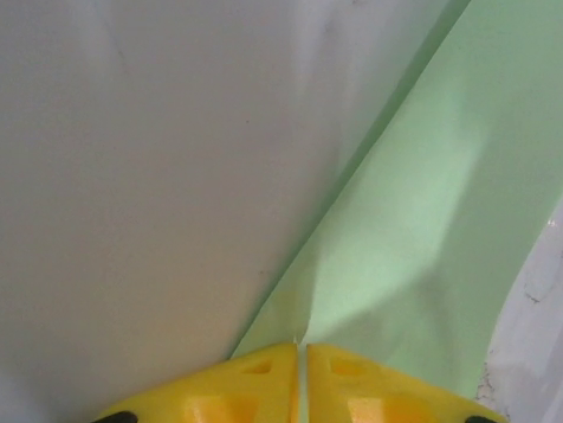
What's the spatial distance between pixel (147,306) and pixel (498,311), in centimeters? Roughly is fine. Estimated: 12 cm.
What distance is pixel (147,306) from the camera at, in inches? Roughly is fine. I'd estimate 3 in.
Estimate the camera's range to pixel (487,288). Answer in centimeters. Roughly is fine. Looks like 14 cm.
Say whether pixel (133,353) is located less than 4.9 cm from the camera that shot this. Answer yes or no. no
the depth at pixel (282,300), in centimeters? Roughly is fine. Around 8 cm.
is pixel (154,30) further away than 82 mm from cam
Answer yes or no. no
